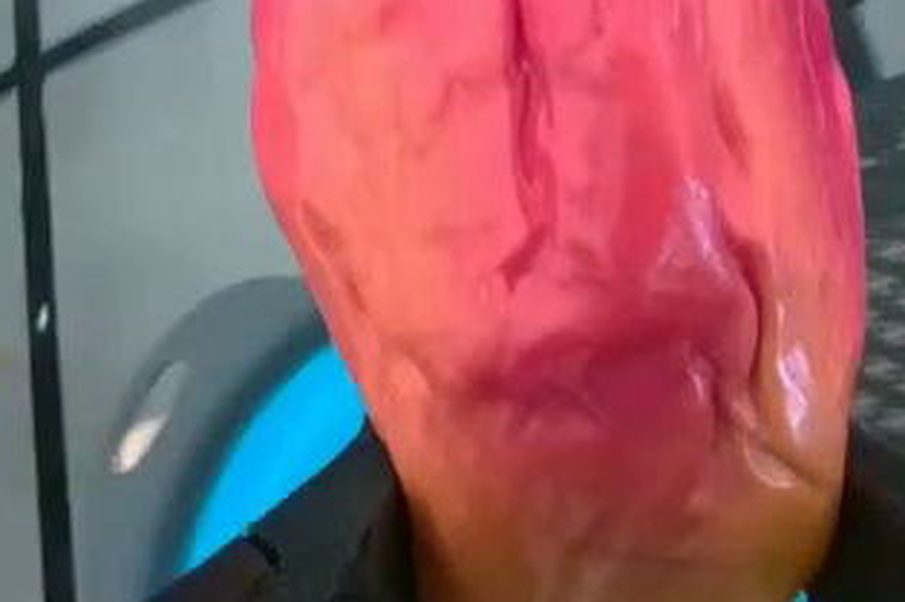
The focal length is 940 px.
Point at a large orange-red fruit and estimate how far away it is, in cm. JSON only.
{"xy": [560, 154], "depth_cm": 7.8}
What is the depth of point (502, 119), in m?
0.079
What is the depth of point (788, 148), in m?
0.082
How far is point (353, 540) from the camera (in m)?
0.074
